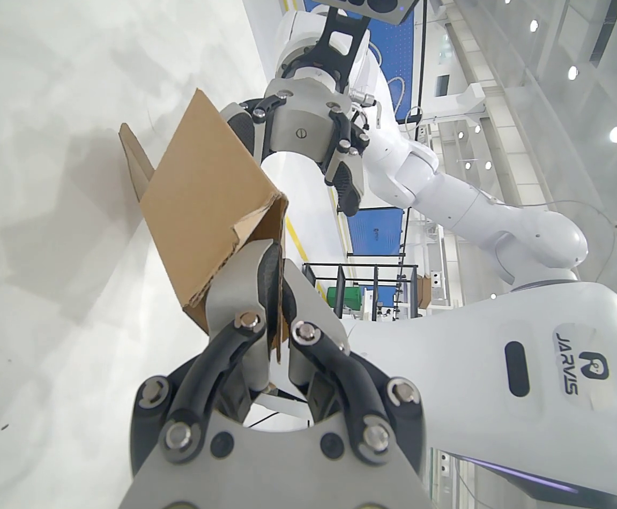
The point at <440, 446> or the point at <292, 229>, farther from camera?
=> The point at <292, 229>
At what distance from the camera does the point at <312, 356> appear?
=> 80mm
What's the depth to the point at <72, 280>?
=> 172mm
I need the depth offset of the point at <551, 246> relative to the point at <43, 107>, please.
=> 287mm
